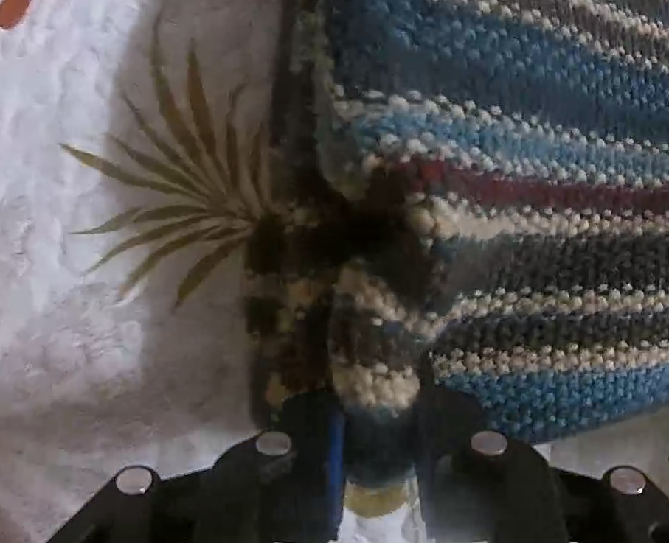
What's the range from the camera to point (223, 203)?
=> Approx. 15.2 centimeters.
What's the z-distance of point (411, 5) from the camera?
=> Approx. 10.0 centimeters.
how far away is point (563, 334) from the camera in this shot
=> Approx. 11.5 centimeters.
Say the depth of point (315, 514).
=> Approx. 7.2 centimeters.
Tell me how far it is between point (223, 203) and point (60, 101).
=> Approx. 7.8 centimeters.
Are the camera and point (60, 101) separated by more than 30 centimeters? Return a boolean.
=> False
